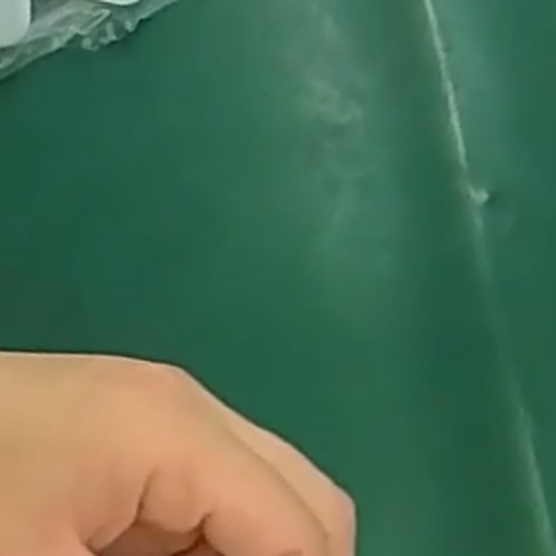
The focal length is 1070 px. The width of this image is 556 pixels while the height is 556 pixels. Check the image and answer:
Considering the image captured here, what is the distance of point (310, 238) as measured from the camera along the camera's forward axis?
13.32 inches

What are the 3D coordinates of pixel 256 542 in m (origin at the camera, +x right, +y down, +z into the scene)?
(-0.004, 0.051, 0.217)

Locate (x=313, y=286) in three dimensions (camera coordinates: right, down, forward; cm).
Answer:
(1.1, 0.2, 33.5)

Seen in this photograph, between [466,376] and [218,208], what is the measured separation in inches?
3.65

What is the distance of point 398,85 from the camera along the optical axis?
344mm

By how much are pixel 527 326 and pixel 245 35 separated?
13.0cm

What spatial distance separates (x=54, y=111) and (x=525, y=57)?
157 mm

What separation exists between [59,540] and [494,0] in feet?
0.777

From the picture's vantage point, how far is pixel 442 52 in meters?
0.347

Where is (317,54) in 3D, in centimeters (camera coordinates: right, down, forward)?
(1.3, -7.4, 34.9)

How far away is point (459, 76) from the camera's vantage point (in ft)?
1.135

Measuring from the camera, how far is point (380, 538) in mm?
310

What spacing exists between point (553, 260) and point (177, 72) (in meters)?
0.134

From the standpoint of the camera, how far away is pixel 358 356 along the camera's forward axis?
329mm

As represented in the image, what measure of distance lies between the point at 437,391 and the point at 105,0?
164mm

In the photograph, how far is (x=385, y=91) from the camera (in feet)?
1.130

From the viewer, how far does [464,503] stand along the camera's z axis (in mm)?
312

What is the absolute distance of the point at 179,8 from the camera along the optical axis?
344 mm
